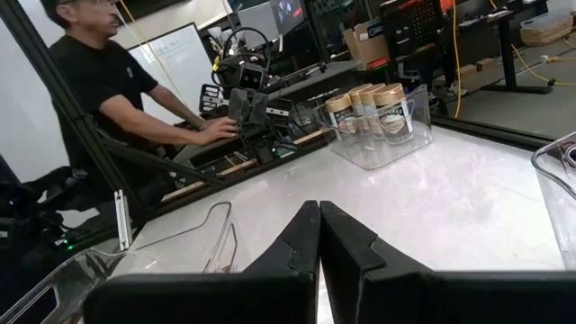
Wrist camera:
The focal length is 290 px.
<question>Give me the range from the camera to the spot at (402, 31). Use mm. A rough figure will do. Tell me briefly.</question>
<answer>Somewhere near 2323mm.</answer>
<question>Give me the range from the camera to the spot at (34, 119). Use mm. A rough figure will do. Tell me briefly.</question>
<answer>Somewhere near 2231mm.</answer>
<question>Give me the range from the camera to the spot at (325, 177). Use mm. A rough figure will do. Tell me briefly.</question>
<answer>Somewhere near 586mm.</answer>
<question>Give me the range from the camera to the spot at (61, 101). Use mm. A rough figure will do. Tell me briefly.</question>
<answer>Somewhere near 586mm.</answer>
<question>Give me the range from the camera to the spot at (226, 145). Use mm. A rough figure will do. Tell me briefly.</question>
<answer>Somewhere near 1118mm.</answer>
<question>Give me the range from the camera to the spot at (175, 190). Use mm. A rough figure will do. Tell me briefly.</question>
<answer>Somewhere near 816mm.</answer>
